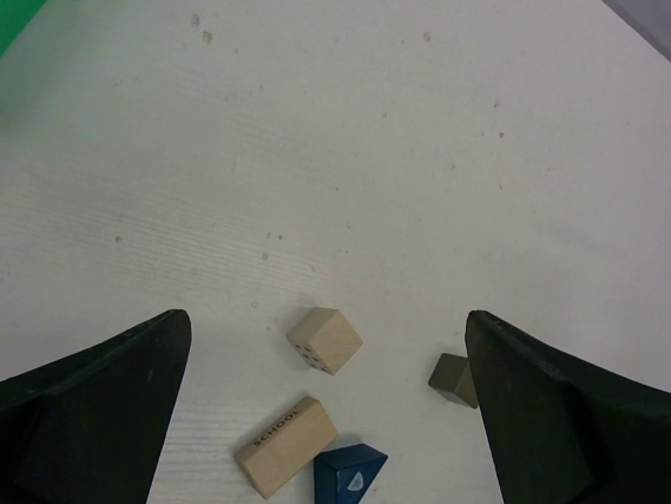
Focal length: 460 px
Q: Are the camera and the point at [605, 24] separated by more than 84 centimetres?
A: No.
